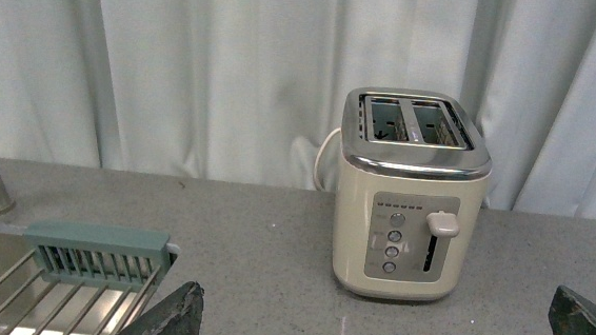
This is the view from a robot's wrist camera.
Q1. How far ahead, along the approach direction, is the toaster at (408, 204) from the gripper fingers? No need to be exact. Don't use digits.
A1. two hundred eighty-two millimetres

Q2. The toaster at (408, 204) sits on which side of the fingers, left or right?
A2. right

